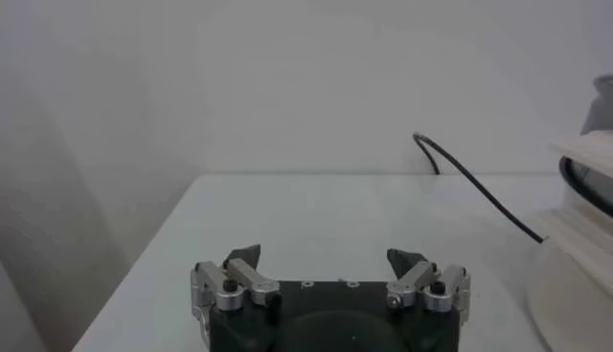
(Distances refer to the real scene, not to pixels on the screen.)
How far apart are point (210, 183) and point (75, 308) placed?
0.52m

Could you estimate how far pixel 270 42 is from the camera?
1.635 ft

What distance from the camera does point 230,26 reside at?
0.49 m

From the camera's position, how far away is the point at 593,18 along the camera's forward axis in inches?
18.84

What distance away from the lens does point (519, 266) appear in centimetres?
38.0

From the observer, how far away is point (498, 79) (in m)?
0.52

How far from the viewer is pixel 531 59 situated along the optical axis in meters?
0.51

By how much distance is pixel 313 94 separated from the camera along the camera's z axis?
1.751ft

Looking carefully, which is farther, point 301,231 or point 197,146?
point 197,146

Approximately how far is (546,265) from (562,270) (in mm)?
29

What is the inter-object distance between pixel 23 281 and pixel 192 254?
614 mm

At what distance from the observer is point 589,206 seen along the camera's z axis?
229mm

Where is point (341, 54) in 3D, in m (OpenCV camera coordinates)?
(0.054, -0.198, 0.505)

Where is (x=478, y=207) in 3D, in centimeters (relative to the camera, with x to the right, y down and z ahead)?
(27.3, 4.8, 50.2)

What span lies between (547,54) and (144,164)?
0.72 meters

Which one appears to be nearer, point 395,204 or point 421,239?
point 421,239

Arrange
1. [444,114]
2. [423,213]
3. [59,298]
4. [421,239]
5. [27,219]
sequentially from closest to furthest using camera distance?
1. [421,239]
2. [423,213]
3. [444,114]
4. [27,219]
5. [59,298]
